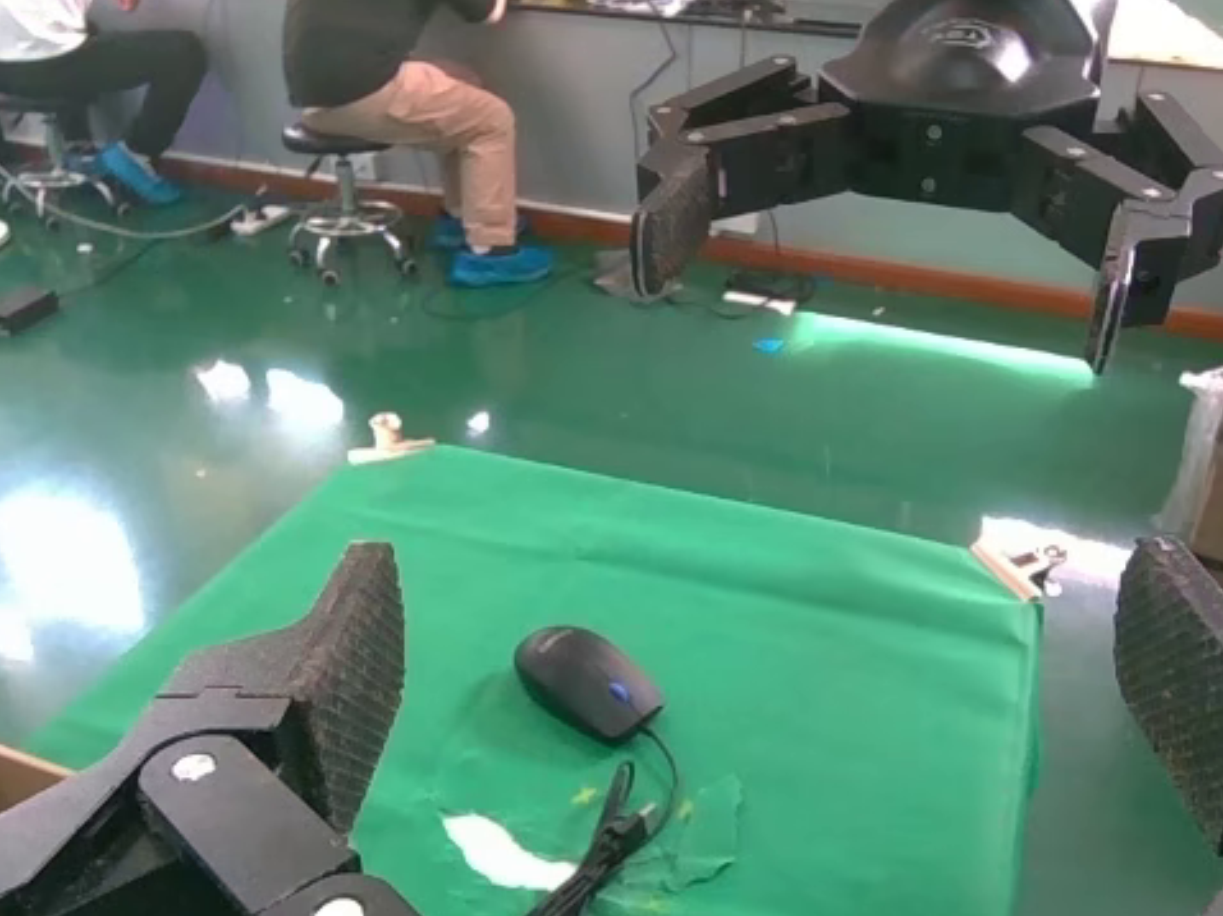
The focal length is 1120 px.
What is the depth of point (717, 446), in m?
2.581
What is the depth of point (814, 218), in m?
3.366
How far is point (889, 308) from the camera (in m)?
3.260
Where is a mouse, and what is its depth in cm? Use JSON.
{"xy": [587, 679], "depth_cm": 68.6}
